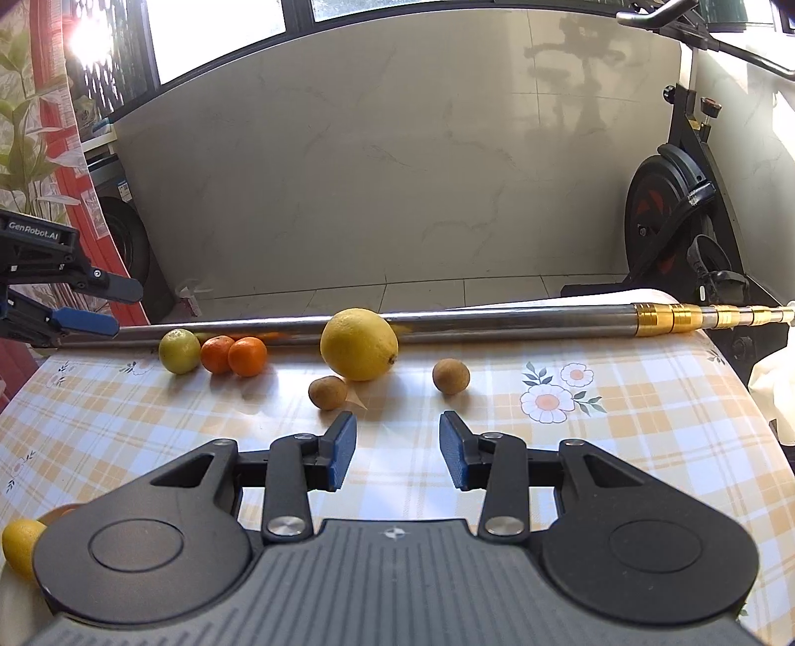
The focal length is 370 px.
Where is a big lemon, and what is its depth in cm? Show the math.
Location: (357, 342)
Opposite edges: (330, 319), (386, 370)
Apparent span = sqrt((386 - 330)^2 + (370 - 319)^2) = 76 px
Actual span: about 5.5 cm
Distance = focal length * actual span / apparent span = 370 * 5.5 / 76 = 26.8 cm
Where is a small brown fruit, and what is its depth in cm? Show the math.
Location: (451, 375)
Opposite edges: (432, 376), (469, 376)
Apparent span = 469 - 432 = 37 px
Actual span: about 2.6 cm
Distance = focal length * actual span / apparent span = 370 * 2.6 / 37 = 26.0 cm
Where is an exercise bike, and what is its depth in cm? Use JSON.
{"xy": [680, 223], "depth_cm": 65.6}
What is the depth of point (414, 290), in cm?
128.8
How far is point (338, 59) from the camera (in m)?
0.91
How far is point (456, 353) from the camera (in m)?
0.29
